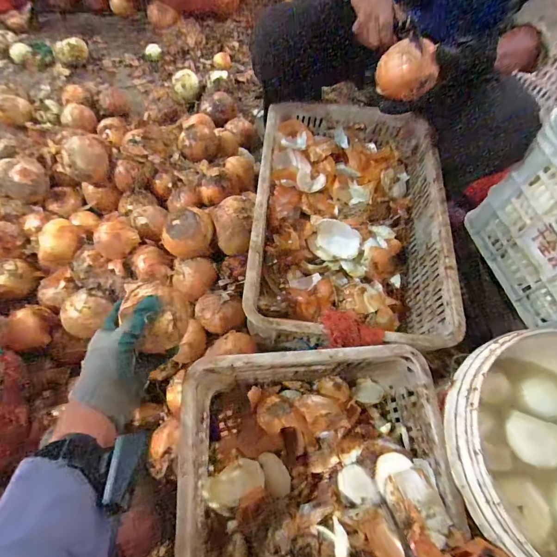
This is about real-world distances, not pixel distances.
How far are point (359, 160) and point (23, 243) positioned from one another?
74.8 cm

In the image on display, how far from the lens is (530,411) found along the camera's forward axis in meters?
0.572

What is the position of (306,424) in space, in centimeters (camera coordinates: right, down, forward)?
(4.6, 24.2, 60.4)

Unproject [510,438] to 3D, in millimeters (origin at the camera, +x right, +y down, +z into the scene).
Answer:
(351, 242, 550)

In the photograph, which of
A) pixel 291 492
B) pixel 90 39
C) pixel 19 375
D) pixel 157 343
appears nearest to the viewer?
pixel 157 343

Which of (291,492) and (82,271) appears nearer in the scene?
(291,492)

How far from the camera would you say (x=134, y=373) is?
1.535 feet

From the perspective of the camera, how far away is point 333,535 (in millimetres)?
461

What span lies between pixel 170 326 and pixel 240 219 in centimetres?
29.0

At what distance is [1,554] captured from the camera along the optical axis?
0.281 meters

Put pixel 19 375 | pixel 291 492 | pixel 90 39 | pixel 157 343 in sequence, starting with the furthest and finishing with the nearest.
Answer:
pixel 90 39 > pixel 19 375 > pixel 291 492 > pixel 157 343

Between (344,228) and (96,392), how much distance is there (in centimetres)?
51.9

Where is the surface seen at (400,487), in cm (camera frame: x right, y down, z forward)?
(16.4, 28.1, 49.0)

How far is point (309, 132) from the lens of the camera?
832 millimetres

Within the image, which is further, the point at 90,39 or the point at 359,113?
the point at 90,39

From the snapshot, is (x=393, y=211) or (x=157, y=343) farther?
(x=393, y=211)

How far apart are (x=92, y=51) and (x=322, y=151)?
3.019 ft

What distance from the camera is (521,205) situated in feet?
2.273

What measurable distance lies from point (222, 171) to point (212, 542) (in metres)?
0.672

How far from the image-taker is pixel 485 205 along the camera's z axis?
78.3 centimetres

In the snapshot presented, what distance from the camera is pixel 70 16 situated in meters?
1.233

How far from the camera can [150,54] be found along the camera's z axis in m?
1.207

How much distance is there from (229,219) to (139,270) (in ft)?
0.662
